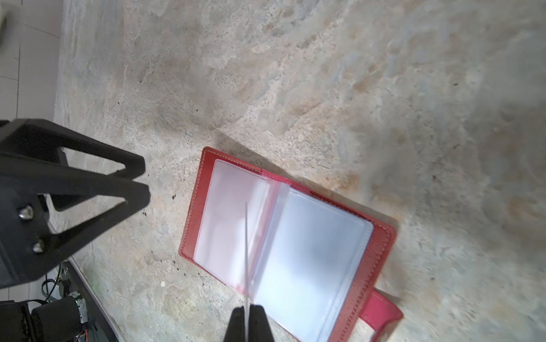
Quick one: depth of the black credit card near (247, 251)?
Somewhere near 20.3 cm.
How far is the red card holder near (382, 245) from where the picture was taken?
It's about 15.4 cm away.
What's the depth to pixel (179, 116)?
Maybe 25.2 cm.
Which is further into the scene, pixel (186, 198) or pixel (314, 340)?
That would be pixel (186, 198).
How far does pixel (186, 198) sit from the red card holder near (382, 245)?
My estimate is 18.8 cm.
I'm wondering how far pixel (311, 300) is from the black credit card near (247, 251).
Approximately 6.4 cm.
Verify: pixel (311, 300) has smaller depth from the camera than pixel (95, 268). Return a boolean.
True
